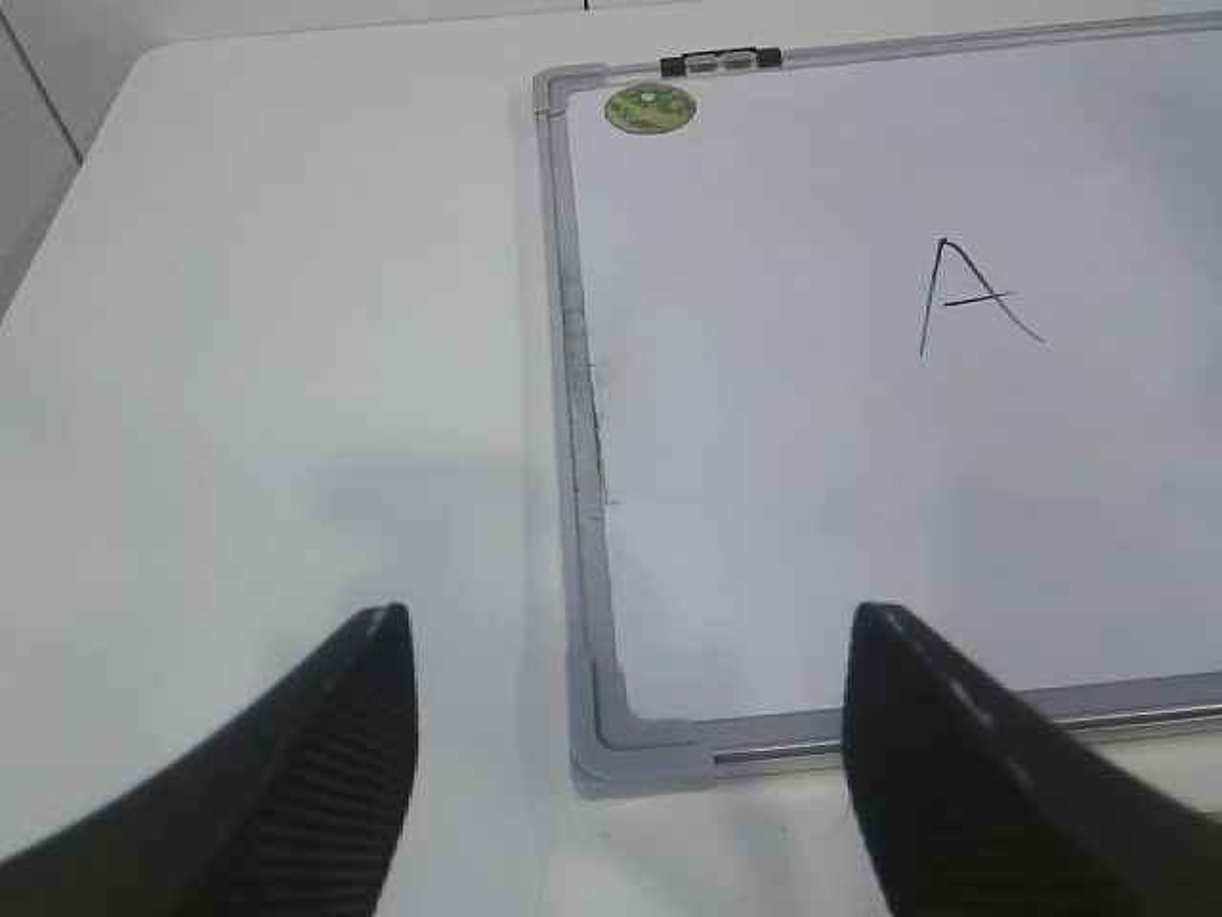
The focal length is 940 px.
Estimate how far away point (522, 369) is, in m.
0.44
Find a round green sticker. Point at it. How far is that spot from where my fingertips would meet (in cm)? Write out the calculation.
Where the fingertips would meet: at (629, 674), depth ≈ 12.0 cm
Round green sticker: at (646, 106), depth ≈ 57.1 cm
Forward = object depth - fingertip depth = 57.1 - 12.0 = 45.1 cm
Right of the fingertips ≈ 1.9 cm
Down from the fingertips ≈ -22.6 cm
Straight-line distance = √(forward² + right² + down²) = √(45.1² + 1.9² + (-22.6)²) = 50.5 cm
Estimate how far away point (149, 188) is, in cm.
55.4
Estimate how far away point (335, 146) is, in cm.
57.4
